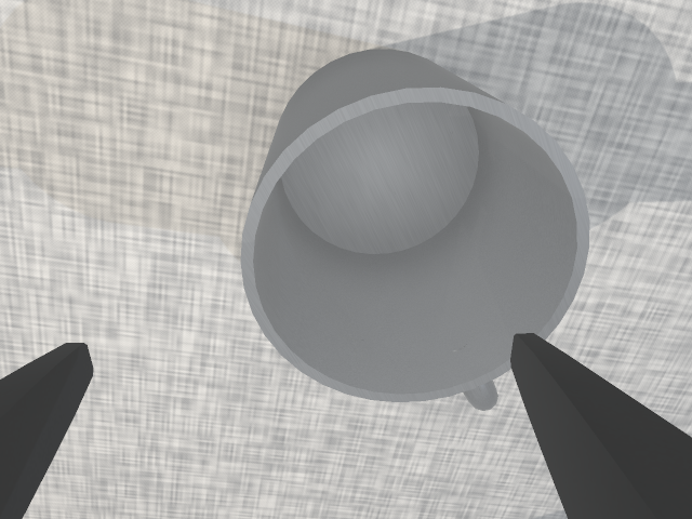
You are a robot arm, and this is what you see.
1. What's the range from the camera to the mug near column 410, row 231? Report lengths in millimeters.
223 mm.
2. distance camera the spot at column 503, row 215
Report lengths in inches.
7.1 in from the camera.
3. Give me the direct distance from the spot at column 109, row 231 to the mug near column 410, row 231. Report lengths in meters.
About 0.127 m apart.
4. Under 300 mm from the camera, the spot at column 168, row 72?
Yes
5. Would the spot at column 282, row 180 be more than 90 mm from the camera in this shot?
Yes
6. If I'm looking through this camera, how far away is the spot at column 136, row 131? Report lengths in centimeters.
Looks like 20.4 cm.
